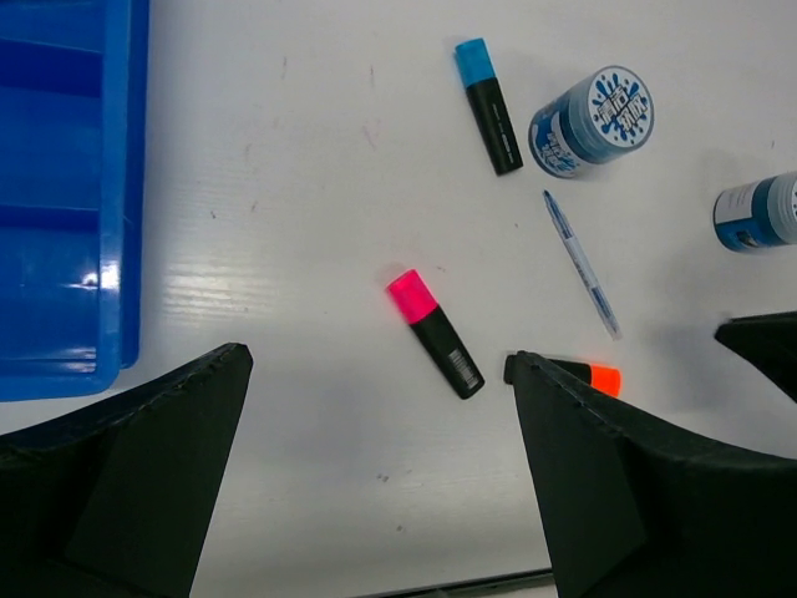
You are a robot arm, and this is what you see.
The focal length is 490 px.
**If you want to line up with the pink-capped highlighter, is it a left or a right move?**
right

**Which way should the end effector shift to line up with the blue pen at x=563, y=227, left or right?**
right

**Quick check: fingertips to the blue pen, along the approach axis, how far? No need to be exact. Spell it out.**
twenty-three centimetres

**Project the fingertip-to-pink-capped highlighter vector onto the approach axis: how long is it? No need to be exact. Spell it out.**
fourteen centimetres

